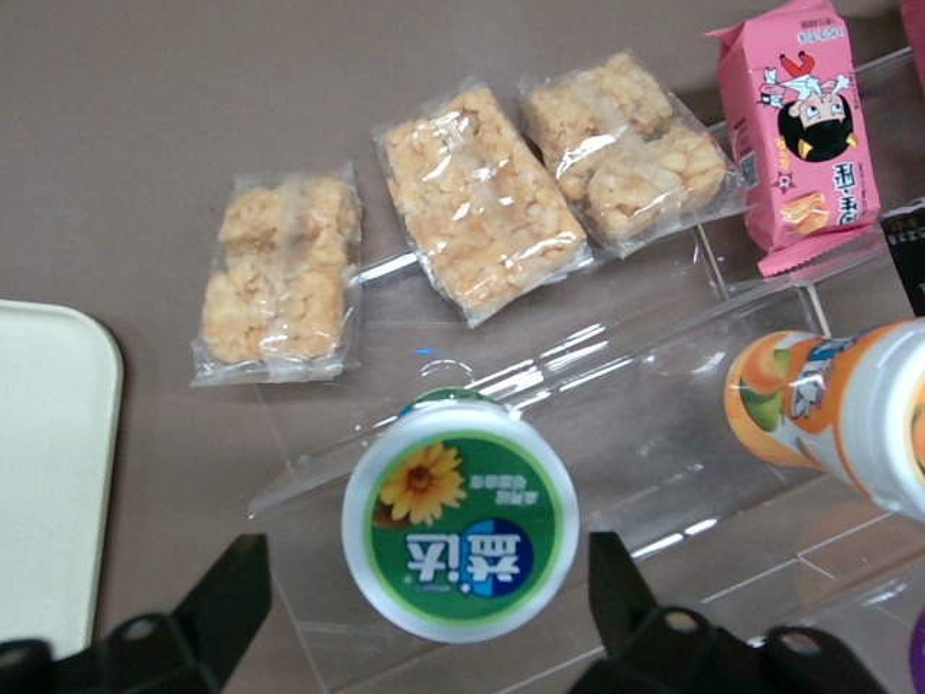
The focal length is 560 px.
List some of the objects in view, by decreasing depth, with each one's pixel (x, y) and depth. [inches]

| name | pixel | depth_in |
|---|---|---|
| clear plastic tray | [622, 366] | 11.7 |
| white tray | [61, 370] | 11.3 |
| wrapped rice cracker | [487, 226] | 10.1 |
| wrapped rice cracker | [629, 159] | 10.0 |
| wrapped rice cracker | [281, 304] | 9.5 |
| pink snack package | [791, 100] | 9.4 |
| orange gum bottle | [852, 408] | 5.7 |
| green gum container | [461, 524] | 5.0 |

